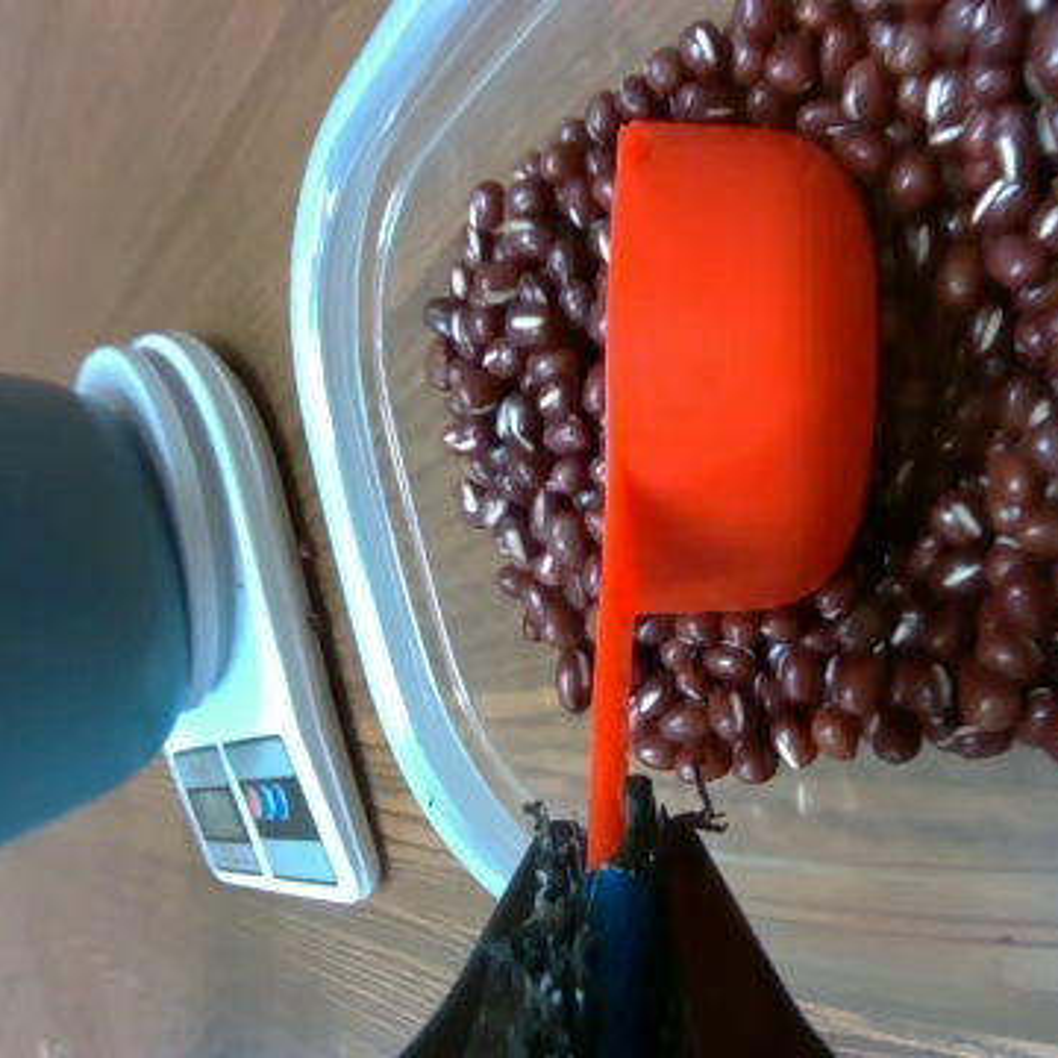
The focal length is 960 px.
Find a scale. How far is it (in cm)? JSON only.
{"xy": [254, 747], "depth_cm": 33.9}
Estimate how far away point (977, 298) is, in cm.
10.1
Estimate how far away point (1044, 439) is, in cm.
9.6
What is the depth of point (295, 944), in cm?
39.9
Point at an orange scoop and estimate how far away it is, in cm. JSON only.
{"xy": [745, 280], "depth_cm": 9.9}
